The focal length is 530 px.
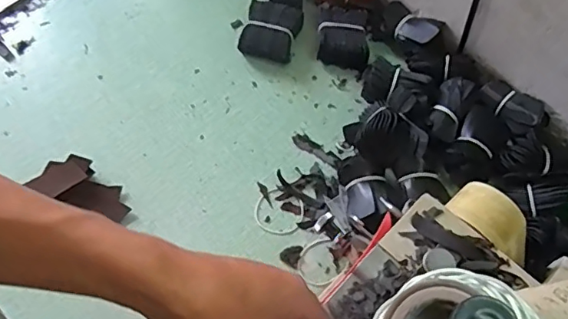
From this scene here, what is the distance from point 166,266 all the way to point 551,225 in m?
0.366

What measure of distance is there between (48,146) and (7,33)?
0.518 feet

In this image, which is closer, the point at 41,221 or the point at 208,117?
the point at 41,221

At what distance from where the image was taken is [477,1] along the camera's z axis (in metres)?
0.540

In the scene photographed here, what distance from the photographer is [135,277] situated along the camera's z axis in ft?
0.912

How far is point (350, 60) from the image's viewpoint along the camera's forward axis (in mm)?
622

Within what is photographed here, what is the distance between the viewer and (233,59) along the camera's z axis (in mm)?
644

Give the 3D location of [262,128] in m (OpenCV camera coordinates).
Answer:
(-0.024, -0.034, 0.604)

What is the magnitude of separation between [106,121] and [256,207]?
20.0 centimetres

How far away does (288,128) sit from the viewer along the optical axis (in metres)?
0.603

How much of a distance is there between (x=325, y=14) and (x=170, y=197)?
27.7 centimetres

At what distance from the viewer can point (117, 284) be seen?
0.283 meters

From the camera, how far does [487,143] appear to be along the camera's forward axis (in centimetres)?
55.5

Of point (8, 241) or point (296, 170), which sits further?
point (296, 170)

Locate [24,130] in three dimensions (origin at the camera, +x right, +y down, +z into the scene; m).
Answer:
(-0.289, -0.031, 0.621)

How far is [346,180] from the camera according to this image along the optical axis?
1.785 ft

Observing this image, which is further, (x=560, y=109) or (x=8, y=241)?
(x=560, y=109)

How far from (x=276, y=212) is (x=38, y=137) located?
0.280 m

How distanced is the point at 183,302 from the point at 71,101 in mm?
422

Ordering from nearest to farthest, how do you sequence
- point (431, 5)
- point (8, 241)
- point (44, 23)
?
point (8, 241) < point (431, 5) < point (44, 23)

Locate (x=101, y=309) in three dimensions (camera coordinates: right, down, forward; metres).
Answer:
(-0.180, 0.150, 0.534)

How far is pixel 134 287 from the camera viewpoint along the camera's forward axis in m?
0.280

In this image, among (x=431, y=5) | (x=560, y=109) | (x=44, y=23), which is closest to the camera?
(x=560, y=109)
